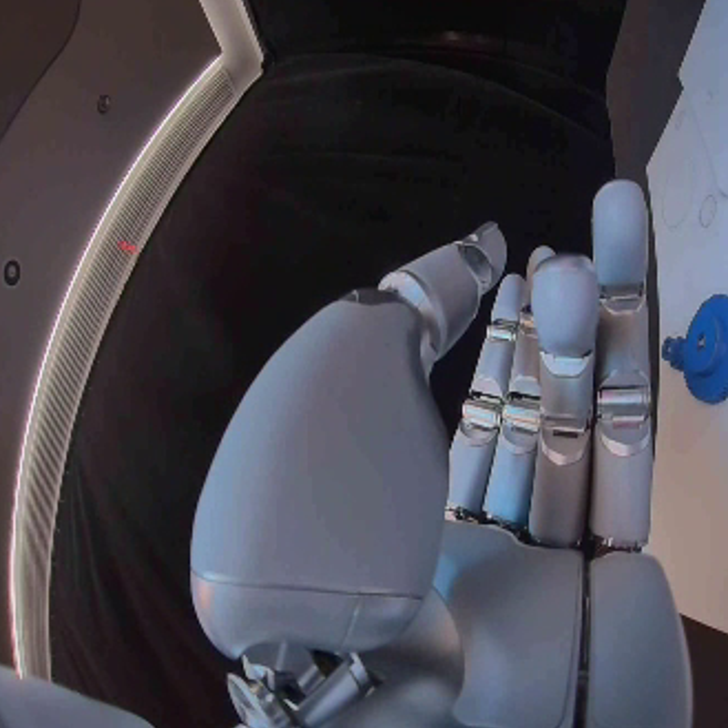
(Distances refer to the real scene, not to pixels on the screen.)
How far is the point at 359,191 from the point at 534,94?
2.135ft

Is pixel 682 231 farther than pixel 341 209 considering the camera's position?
No

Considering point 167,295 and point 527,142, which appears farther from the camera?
point 167,295

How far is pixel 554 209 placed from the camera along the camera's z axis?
64.9 cm

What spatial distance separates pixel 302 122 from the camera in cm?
100.0

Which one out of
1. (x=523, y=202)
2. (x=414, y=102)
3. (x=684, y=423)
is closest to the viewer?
(x=684, y=423)

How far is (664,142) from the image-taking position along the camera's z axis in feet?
0.629

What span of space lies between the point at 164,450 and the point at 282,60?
1429mm

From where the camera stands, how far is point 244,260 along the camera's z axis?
0.914 m

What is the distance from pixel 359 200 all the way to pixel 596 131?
0.775m

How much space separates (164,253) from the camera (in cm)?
105.9

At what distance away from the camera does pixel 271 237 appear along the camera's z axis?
2.960 feet

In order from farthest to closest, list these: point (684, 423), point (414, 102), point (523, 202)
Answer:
point (414, 102)
point (523, 202)
point (684, 423)

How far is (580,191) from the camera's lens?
0.632 metres

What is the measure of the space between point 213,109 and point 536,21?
1.358m

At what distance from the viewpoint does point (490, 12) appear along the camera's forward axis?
0.712 m

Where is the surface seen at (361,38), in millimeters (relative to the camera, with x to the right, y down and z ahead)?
(-63, -1087, 998)

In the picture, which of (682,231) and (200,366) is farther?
(200,366)

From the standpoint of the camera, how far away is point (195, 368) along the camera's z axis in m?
0.878

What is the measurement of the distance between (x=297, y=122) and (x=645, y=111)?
1.100m

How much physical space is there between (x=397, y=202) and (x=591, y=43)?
85.1 centimetres

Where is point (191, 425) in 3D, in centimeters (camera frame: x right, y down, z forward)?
(-51.8, 14.9, 84.0)

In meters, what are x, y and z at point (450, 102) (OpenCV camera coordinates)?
(0.256, -0.687, 0.820)
